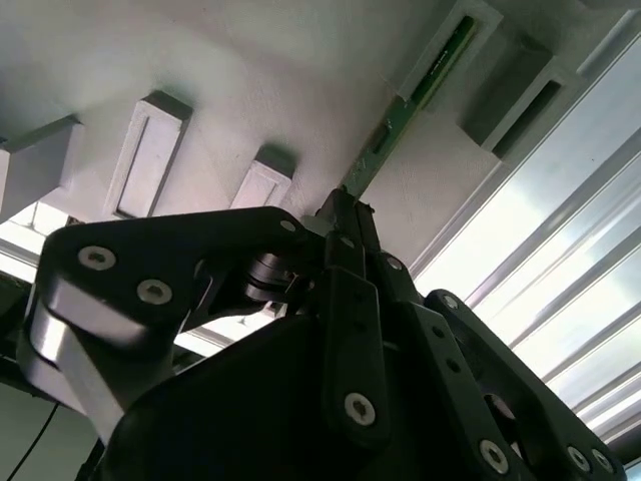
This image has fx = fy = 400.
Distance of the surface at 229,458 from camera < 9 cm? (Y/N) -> Y
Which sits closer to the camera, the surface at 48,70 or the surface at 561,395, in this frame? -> surface at 48,70
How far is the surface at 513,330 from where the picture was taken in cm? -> 22.5
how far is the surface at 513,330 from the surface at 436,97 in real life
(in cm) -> 15.3
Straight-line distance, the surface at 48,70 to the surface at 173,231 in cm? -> 11.4
